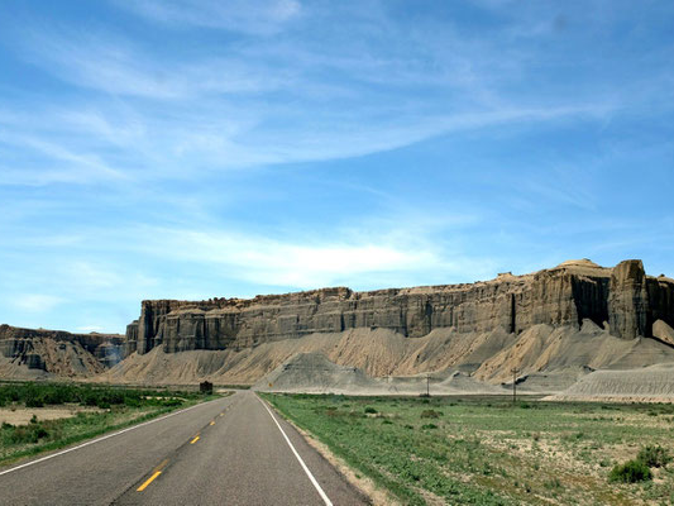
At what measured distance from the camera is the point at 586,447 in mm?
26734

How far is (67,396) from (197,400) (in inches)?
532

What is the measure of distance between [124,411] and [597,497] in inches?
1499

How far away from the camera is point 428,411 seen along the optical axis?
167 ft

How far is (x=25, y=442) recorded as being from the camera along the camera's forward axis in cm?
2548

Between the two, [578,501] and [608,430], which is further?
[608,430]

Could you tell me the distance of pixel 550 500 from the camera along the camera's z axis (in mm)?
15467

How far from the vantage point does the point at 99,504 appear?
11673 millimetres

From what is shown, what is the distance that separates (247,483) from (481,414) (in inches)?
1630

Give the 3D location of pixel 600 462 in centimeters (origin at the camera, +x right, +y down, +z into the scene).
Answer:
(907, 723, 2254)

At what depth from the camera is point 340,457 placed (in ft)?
63.9

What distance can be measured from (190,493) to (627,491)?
11.7 m

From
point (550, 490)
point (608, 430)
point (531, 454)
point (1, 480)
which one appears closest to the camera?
point (1, 480)

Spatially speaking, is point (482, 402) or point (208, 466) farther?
point (482, 402)

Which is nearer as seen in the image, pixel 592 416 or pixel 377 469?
pixel 377 469

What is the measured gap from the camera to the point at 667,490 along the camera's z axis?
1738 cm

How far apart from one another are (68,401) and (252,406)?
2344cm

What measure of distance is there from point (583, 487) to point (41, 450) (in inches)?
644

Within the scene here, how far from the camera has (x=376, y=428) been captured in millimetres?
34850

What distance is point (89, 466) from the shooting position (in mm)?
16717

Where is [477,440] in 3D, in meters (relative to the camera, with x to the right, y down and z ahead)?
(6.28, 8.41, 29.21)

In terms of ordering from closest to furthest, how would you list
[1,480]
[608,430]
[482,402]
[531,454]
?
1. [1,480]
2. [531,454]
3. [608,430]
4. [482,402]

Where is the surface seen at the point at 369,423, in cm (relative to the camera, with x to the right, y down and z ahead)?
(199, 1030, 3947)
